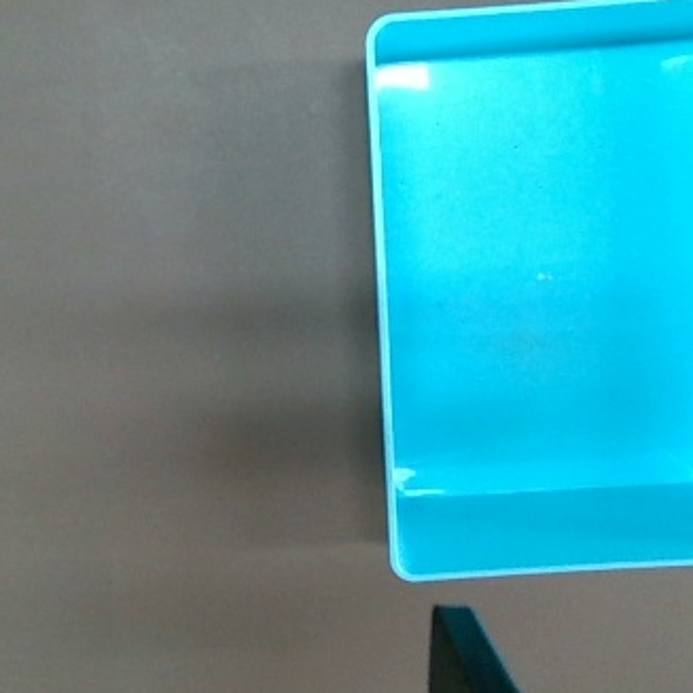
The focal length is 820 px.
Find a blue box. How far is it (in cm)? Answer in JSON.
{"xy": [600, 170], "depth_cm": 53.0}
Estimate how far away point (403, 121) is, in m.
0.53
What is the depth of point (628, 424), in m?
0.56
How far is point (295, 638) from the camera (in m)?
0.60
